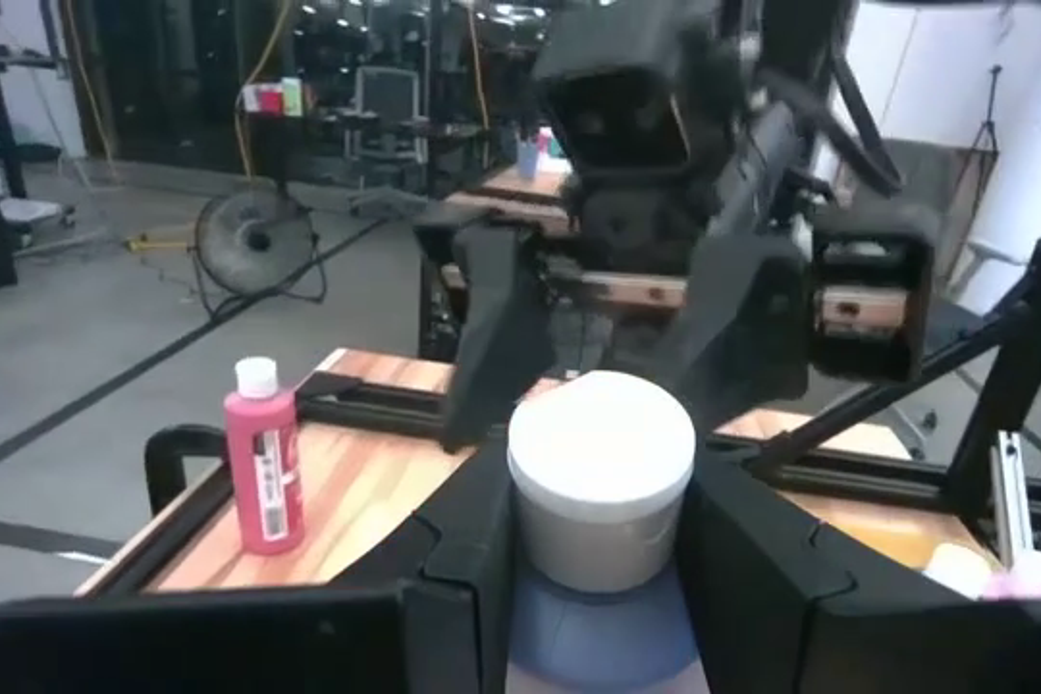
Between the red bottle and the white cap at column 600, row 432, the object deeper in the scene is the red bottle.
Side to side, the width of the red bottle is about 1.9 in.
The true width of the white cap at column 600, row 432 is 1.0 in.
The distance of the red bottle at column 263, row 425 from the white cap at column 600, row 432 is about 17.3 in.
